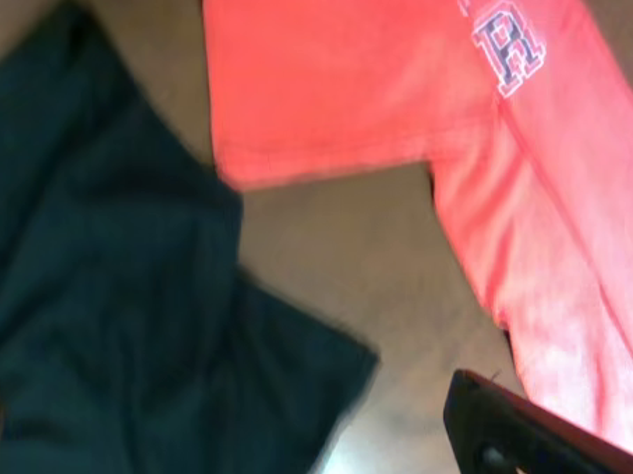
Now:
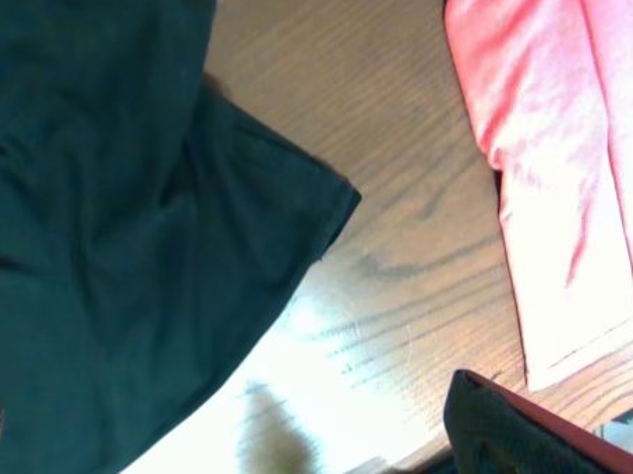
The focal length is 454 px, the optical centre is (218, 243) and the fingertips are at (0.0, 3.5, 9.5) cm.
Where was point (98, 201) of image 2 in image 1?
[147, 377]
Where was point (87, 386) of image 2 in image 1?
out of view
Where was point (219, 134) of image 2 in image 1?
[252, 317]
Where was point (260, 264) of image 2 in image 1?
[293, 424]
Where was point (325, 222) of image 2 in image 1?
[351, 384]
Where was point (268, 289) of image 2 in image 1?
[302, 446]
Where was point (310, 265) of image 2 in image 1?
[339, 423]
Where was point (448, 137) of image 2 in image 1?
[453, 301]
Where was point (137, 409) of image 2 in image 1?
out of view
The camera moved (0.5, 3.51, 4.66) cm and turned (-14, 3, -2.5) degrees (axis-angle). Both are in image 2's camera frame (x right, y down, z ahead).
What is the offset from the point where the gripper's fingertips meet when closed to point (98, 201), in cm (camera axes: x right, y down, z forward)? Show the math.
Match in image 1: (147, 377)
Lens distortion: small
With the camera's turn undone = (147, 377) rotated by (14, -3, 2.5) degrees = (122, 260)
Parallax in y = 260 − 201 = 59 px
Pixels from centre = 260 − 243 = 17 px
Depth = (focal length × move down − pixels from centre × move ahead) / parallax = (454 × 3.51 − 17 × 4.66) / 59 = (1593.54 − 79.22) / 59 = 1514.32 / 59 = 25.7 cm
Right of the camera = (x − centre x) × depth / focal length = (98 − 218) × 25.7 / 454 = -6.8 cm
Down from the camera = (y − centre y) × depth / focal length = (201 − 243) × 25.7 / 454 = -2.4 cm
Offset = (right, down, depth) − fingertips = (-6.8, -2.4, 25.7) − (0.0, 3.5, 9.5) = (-6.8, -5.9, 16.2) cm
Would closing now pinch that exact spot? no
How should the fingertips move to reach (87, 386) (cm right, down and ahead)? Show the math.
Match in image 1: out of view, so can't triangulate
Estimated depth ≈ 30.2 cm
Right of the camera = (x − centre x) × depth / focal length = (87 − 218) × 30.2 / 454 = -8.7 cm
Down from the camera = (y − centre y) × depth / focal length = (386 − 243) × 30.2 / 454 = 9.5 cm
Offset = (right, down, depth) − fingertips = (-8.7, 9.5, 30.2) − (0.0, 3.5, 9.5) = (-8.7, 6.0, 20.7) cm
Would closing now pinch that exact spot? no
